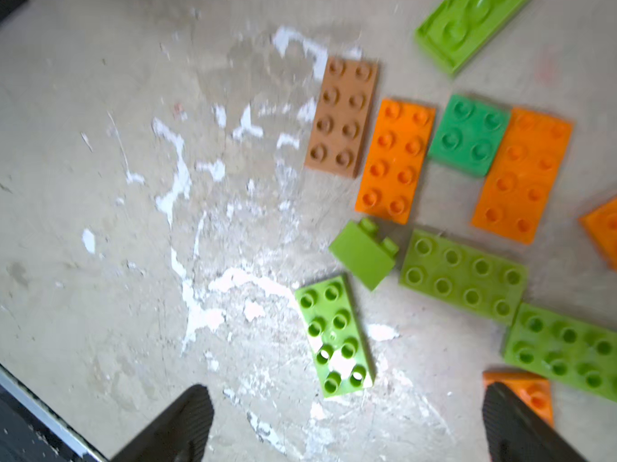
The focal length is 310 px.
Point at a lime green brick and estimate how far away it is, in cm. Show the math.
Pixel: (600, 361)
Edge pixels: (568, 384), (588, 324)
Span in pixels = √((588 - 568)² + (384 - 324)²) = 63 px
Real span ≈ 3.1 cm
Distance = focal length × real span / span in pixels = 310 × 3.1 / 63 = 15.3 cm
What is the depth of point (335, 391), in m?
0.182
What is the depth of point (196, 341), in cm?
21.3
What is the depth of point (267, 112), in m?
0.203
